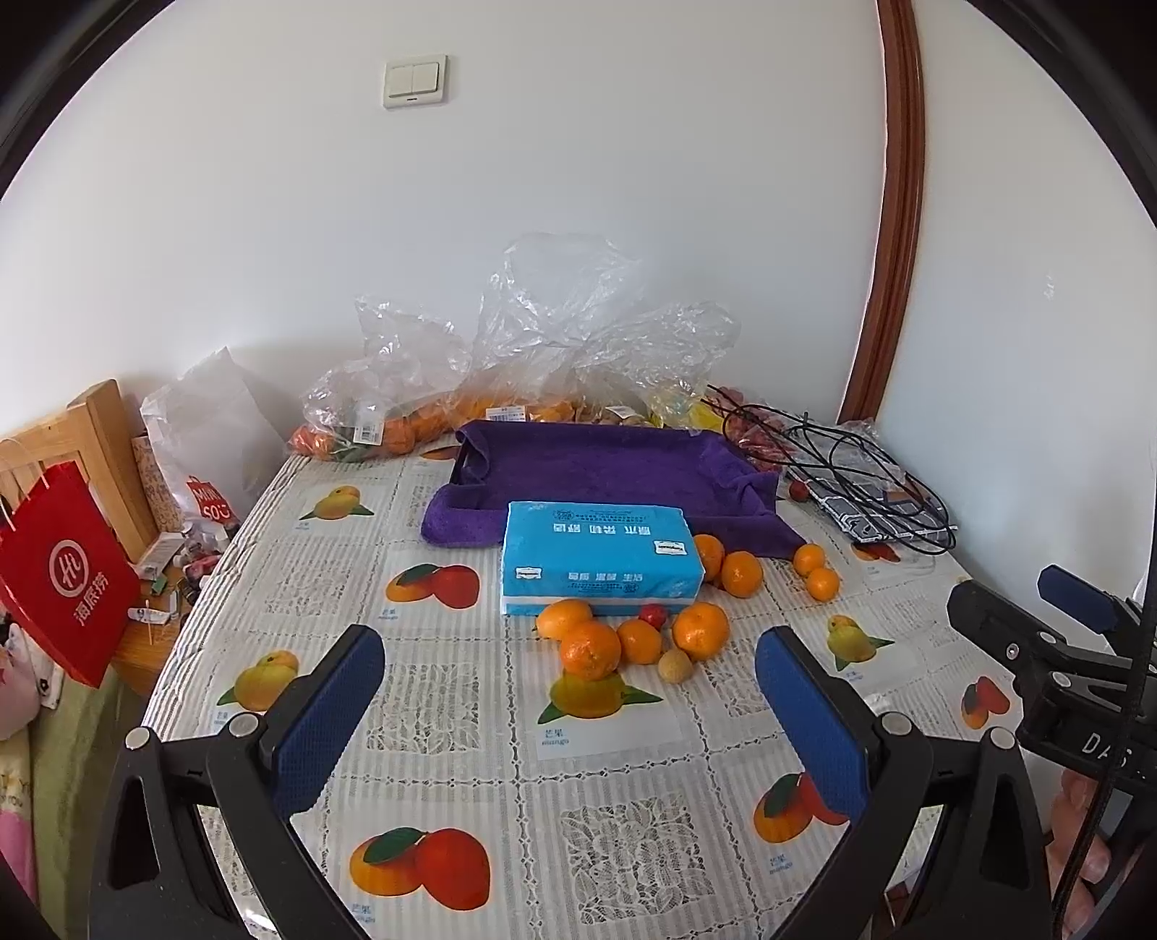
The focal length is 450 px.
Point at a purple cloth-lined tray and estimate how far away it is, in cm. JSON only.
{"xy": [693, 471], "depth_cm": 56.1}
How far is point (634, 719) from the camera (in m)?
0.27
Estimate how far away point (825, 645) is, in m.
0.33
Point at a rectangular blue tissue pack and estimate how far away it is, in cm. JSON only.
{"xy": [620, 560], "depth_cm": 33.1}
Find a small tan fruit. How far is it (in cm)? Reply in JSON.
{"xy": [677, 667], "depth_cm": 29.7}
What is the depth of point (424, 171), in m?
0.46
